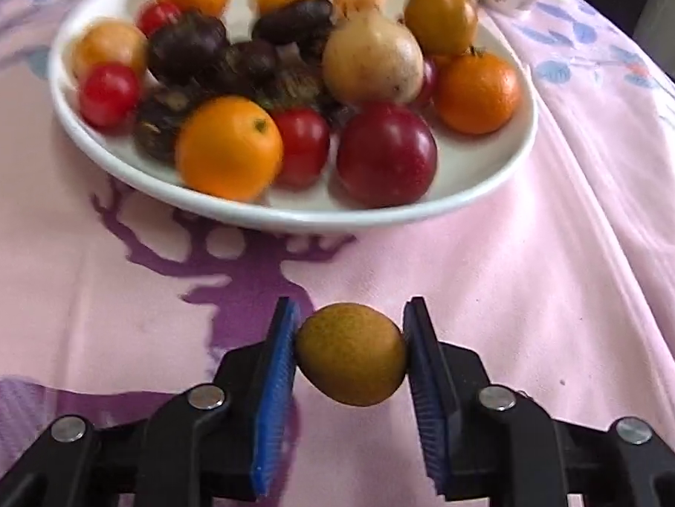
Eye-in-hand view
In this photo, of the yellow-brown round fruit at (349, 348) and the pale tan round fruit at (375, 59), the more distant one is the pale tan round fruit.
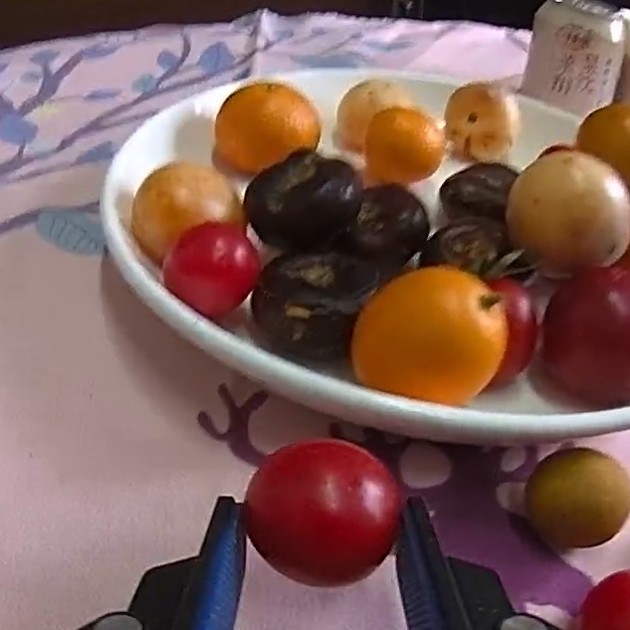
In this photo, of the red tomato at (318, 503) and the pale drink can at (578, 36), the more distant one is the pale drink can.
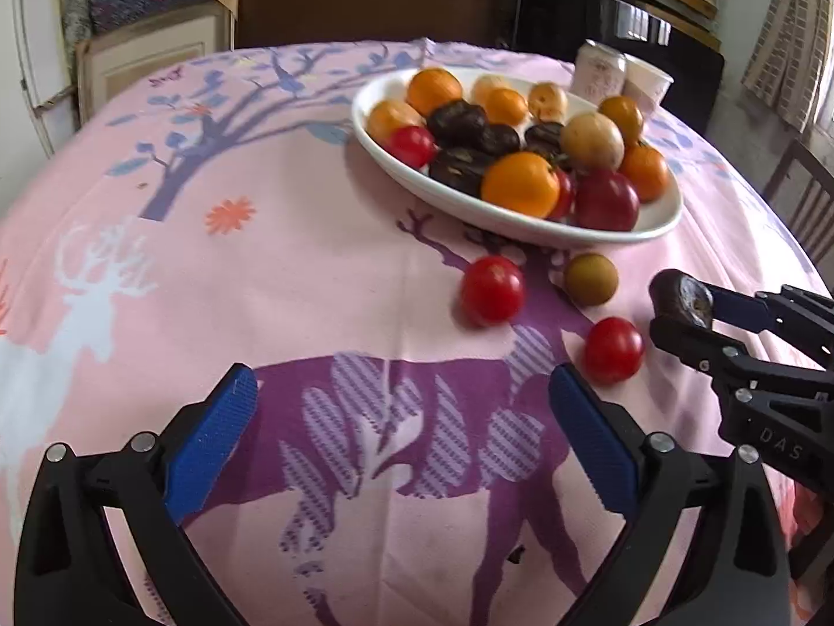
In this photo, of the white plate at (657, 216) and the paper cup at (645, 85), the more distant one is the paper cup.
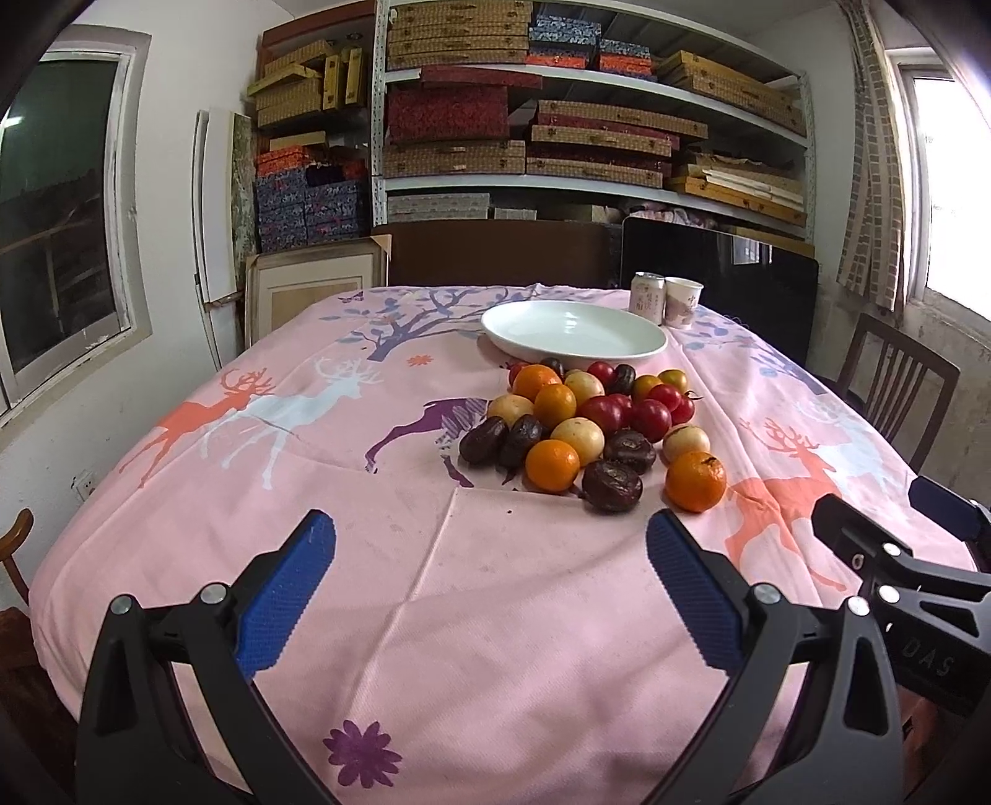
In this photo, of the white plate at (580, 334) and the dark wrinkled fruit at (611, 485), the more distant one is the white plate.
